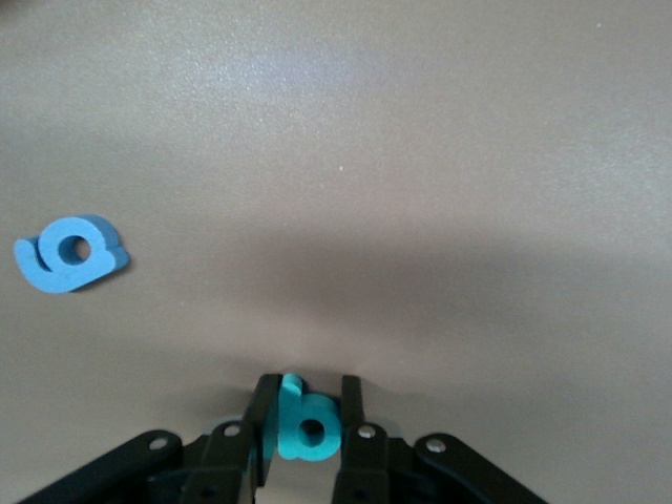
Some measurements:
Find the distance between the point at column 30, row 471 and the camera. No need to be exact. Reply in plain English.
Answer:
The range from the camera to the point at column 30, row 471 is 16 centimetres.
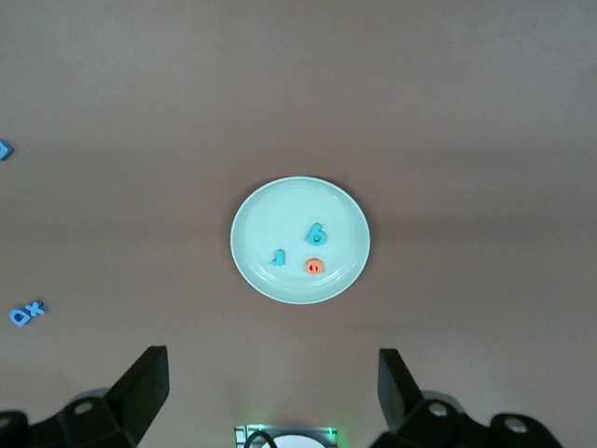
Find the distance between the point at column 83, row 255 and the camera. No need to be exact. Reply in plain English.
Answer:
The range from the camera to the point at column 83, row 255 is 56 centimetres.
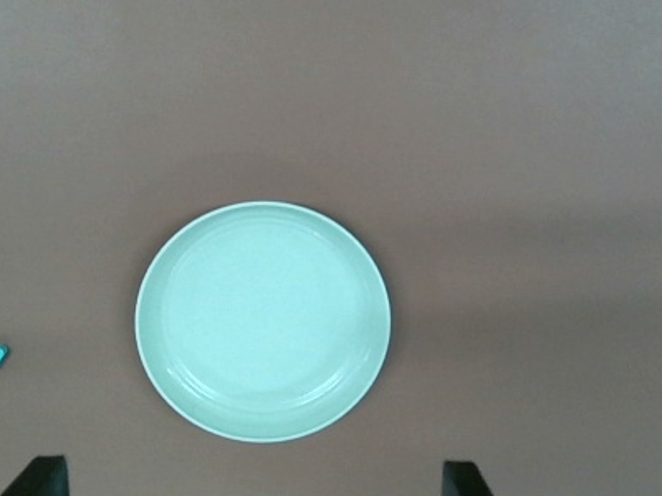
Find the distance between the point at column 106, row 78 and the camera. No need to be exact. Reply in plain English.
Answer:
The range from the camera to the point at column 106, row 78 is 47 centimetres.
